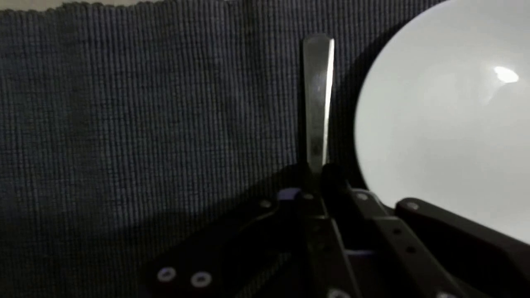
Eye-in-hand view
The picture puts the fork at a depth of 0.166 m.
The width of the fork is 0.014 m.
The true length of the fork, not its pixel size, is 0.076 m.
